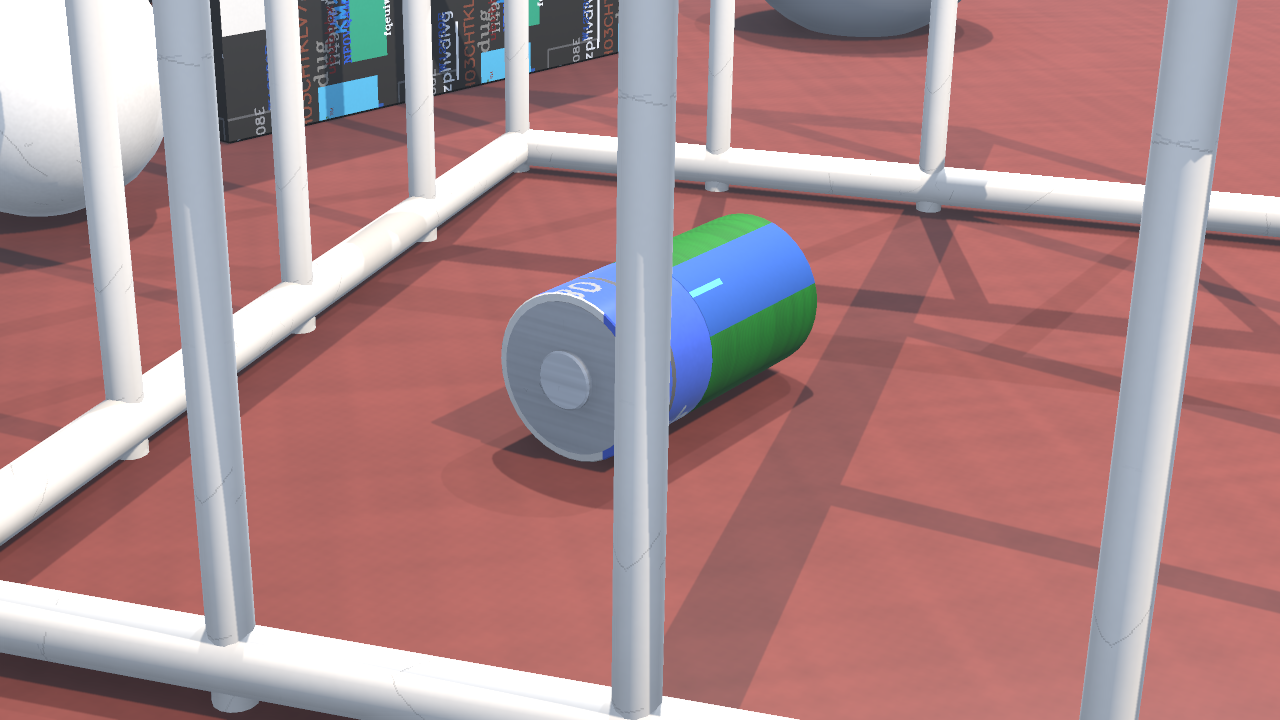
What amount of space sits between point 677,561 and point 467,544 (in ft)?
0.09

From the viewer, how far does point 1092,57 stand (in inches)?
21.22

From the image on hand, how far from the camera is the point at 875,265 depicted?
352 mm

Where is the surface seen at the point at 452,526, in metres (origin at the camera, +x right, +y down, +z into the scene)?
(-0.026, 0.023, 0.244)

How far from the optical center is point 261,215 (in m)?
0.38

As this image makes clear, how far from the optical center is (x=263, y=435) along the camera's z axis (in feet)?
0.89

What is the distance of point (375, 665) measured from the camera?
0.19 meters

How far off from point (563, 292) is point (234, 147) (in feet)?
0.64

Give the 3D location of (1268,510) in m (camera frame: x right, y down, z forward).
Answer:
(0.089, 0.021, 0.253)

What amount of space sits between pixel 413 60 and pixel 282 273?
0.06m

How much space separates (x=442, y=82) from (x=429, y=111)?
0.13 m

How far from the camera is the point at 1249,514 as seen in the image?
0.825 ft

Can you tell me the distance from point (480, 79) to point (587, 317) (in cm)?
24.9

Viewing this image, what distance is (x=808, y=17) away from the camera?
0.56 m

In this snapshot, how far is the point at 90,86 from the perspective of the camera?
24.2 cm

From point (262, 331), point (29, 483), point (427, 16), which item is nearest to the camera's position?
point (29, 483)

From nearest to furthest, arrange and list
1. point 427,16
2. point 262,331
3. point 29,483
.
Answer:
point 29,483
point 262,331
point 427,16

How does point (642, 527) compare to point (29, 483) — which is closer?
point (642, 527)

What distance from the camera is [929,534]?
0.24 meters

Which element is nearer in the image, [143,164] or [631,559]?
[631,559]

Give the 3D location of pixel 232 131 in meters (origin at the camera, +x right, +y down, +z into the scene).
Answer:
(-0.098, -0.055, 0.429)

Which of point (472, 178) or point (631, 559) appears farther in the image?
point (472, 178)

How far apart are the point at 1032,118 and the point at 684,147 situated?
0.12 metres
